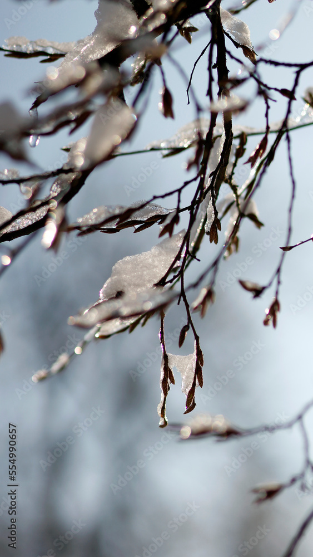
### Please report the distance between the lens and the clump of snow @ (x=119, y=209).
around 30.4 cm

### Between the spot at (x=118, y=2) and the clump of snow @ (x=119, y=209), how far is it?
around 13.4 cm

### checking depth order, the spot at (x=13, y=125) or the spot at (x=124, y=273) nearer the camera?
the spot at (x=13, y=125)

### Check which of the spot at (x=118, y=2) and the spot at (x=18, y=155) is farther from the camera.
the spot at (x=118, y=2)

